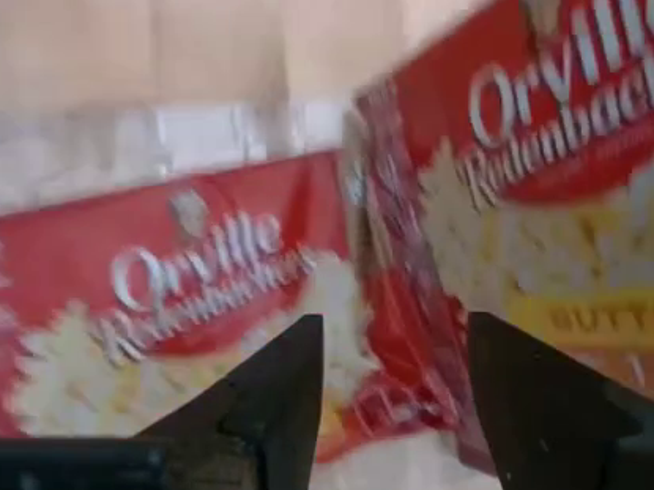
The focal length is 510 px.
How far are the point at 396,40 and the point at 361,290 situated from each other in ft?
0.323

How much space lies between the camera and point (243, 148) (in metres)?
0.178

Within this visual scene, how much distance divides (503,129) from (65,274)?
124 millimetres

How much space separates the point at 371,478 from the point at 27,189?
0.148 meters

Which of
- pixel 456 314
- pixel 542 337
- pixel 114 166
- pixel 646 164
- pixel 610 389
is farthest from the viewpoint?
pixel 114 166

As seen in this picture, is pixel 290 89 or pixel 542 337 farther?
pixel 290 89

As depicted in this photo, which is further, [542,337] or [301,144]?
[301,144]

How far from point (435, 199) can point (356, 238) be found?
0.030 metres

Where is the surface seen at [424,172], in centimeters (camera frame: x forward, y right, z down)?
(14.6, 2.8, -2.1)

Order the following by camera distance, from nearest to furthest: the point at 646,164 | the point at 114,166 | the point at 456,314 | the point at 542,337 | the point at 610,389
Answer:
the point at 610,389 < the point at 646,164 < the point at 542,337 < the point at 456,314 < the point at 114,166

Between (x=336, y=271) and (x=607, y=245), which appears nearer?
(x=607, y=245)

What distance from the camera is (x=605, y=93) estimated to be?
0.098m

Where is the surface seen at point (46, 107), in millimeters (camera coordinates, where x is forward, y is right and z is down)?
(168, -91, -44)

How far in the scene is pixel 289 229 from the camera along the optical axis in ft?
0.517

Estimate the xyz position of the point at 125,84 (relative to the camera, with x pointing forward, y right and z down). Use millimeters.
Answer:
(173, -68, -54)

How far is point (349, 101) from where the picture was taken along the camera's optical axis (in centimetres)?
18.6

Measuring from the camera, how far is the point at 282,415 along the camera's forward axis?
2.64 inches

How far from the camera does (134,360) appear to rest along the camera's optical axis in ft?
0.478

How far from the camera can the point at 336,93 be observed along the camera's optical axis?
0.186 m

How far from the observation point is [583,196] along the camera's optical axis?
10.5 cm

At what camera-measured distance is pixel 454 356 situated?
0.488ft

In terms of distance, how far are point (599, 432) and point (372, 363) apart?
101 millimetres
